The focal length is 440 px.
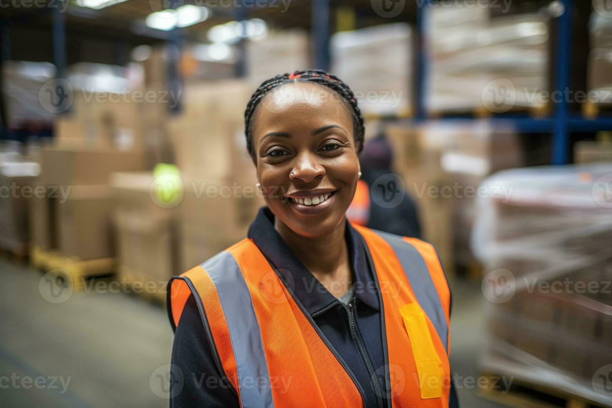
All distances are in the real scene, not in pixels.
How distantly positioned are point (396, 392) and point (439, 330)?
259 mm

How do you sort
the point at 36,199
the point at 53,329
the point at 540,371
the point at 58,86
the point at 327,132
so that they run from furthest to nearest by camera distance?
the point at 58,86 > the point at 36,199 > the point at 53,329 > the point at 540,371 > the point at 327,132

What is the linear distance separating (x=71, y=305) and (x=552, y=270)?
4.23 metres

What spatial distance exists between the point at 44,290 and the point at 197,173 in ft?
7.50

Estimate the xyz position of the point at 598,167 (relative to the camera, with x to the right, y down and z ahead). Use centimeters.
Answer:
(209, -26, 314)

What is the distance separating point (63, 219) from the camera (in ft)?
16.5

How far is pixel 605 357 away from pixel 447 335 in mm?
1695

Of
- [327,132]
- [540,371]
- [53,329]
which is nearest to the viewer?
[327,132]

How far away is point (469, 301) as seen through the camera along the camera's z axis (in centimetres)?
439

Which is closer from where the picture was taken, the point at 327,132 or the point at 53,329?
the point at 327,132

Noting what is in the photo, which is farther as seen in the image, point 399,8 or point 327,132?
point 399,8

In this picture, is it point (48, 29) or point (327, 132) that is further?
point (48, 29)

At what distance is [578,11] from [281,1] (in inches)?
126

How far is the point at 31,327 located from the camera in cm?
387

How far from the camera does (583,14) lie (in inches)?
158

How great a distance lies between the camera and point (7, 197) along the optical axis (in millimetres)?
5770

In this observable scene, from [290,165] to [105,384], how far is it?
8.46 feet

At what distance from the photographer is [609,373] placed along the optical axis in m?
2.39

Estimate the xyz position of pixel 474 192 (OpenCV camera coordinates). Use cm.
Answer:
(181, -12, 472)

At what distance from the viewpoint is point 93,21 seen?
22.9 ft

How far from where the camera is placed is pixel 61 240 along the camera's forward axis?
5.11m

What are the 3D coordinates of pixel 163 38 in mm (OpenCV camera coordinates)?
(-2447, -2856, 7570)

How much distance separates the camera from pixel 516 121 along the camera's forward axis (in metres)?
4.24
